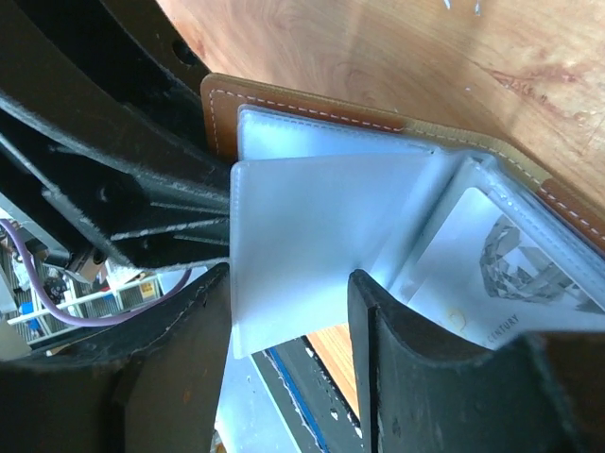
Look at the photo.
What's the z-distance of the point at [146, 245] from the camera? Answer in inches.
~6.1 inches
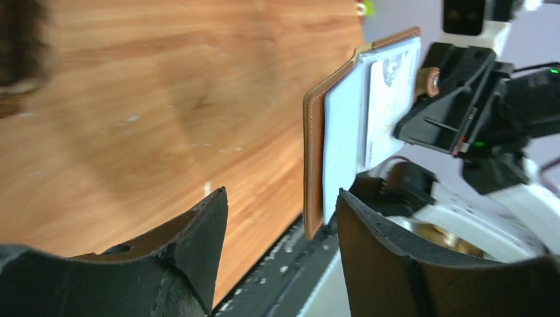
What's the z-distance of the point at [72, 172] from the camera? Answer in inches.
~8.3 inches
